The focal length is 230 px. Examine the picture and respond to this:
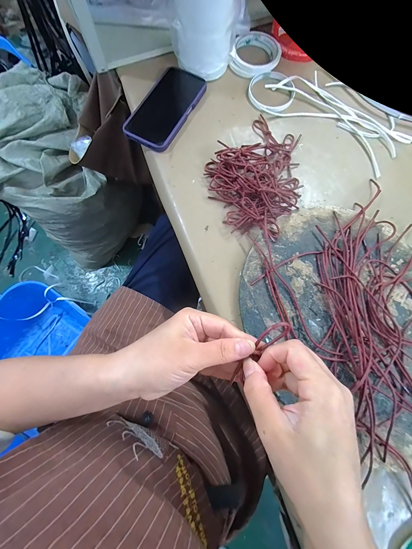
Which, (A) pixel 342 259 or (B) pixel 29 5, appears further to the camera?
(B) pixel 29 5

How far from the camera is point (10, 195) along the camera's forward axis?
0.671 meters

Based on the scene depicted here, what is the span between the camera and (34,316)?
0.886 m

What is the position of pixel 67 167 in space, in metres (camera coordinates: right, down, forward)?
(-0.400, -0.310, 0.652)

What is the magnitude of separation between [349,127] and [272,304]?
332 mm

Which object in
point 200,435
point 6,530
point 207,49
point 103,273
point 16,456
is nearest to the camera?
point 6,530

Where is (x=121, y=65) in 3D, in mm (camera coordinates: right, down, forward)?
(-154, -378, 408)

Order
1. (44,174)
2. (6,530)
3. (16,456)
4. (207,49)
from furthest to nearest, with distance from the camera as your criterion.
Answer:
1. (44,174)
2. (207,49)
3. (16,456)
4. (6,530)

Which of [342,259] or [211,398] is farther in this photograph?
[211,398]

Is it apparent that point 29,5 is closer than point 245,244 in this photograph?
No

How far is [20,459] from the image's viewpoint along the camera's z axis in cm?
18.8

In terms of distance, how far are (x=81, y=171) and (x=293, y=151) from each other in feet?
2.017

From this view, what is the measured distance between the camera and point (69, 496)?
0.559 ft

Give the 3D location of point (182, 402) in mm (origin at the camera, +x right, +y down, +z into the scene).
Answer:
(-36, 193, 339)

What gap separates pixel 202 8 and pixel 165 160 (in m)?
0.196

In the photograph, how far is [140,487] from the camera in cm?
19.8

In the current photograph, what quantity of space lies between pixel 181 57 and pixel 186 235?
0.302 m

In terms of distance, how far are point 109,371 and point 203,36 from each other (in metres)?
0.467

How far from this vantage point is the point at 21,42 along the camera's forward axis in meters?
1.163

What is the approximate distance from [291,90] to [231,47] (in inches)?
4.89

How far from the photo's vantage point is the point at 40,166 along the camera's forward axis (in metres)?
0.625

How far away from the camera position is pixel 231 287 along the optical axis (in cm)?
32.5

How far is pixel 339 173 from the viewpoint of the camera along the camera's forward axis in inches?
14.49
